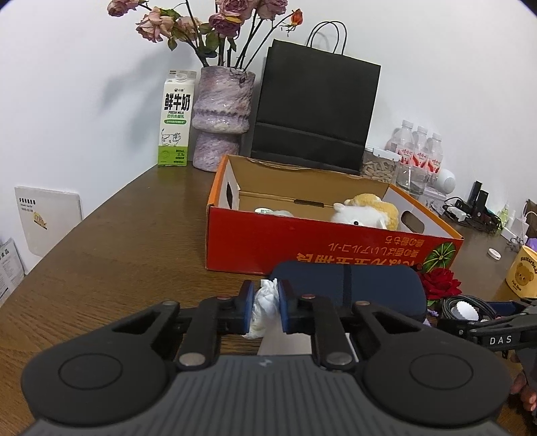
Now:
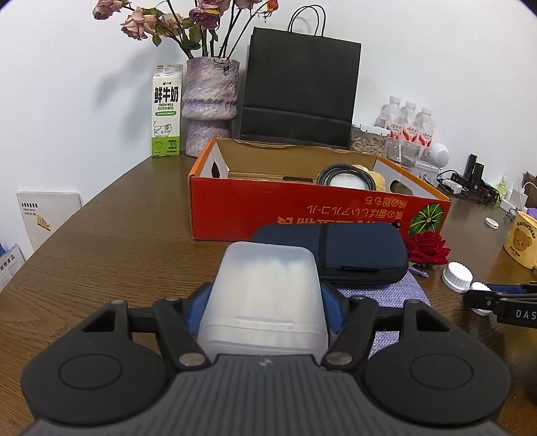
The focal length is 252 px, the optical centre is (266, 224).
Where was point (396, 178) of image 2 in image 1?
[408, 209]
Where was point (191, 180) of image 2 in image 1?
[210, 210]
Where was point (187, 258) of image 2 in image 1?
[200, 291]
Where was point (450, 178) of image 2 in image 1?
[454, 204]
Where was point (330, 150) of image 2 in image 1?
[343, 175]
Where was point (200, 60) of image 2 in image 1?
[215, 69]
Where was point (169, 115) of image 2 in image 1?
[178, 123]
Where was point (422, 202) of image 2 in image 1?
[437, 240]
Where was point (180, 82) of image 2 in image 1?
[192, 90]
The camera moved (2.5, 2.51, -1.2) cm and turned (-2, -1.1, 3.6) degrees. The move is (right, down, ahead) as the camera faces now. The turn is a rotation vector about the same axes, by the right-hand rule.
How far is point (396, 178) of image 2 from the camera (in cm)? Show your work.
In image 1: (408, 209)
Lens distortion: too large to triangulate
Estimated depth ~ 40.5 cm
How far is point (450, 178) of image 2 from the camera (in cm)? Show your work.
In image 1: (454, 204)
Lens distortion: too large to triangulate
Estimated depth ~ 70.7 cm
